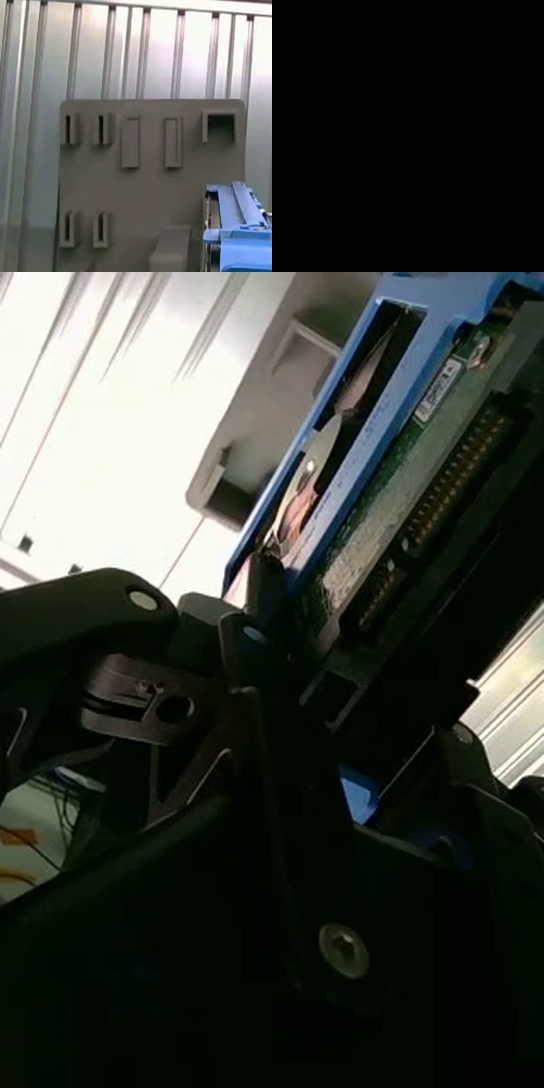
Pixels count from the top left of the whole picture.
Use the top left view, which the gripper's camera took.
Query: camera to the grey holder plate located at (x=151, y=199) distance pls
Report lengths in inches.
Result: 19.1 in
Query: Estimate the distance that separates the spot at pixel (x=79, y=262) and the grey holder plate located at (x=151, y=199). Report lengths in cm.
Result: 10.2 cm
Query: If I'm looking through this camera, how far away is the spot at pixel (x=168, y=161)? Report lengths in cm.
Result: 47.2 cm
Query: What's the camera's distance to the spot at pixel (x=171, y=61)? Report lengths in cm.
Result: 48.7 cm
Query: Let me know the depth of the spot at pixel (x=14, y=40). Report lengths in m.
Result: 0.516 m
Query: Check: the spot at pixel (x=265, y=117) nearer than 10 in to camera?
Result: No
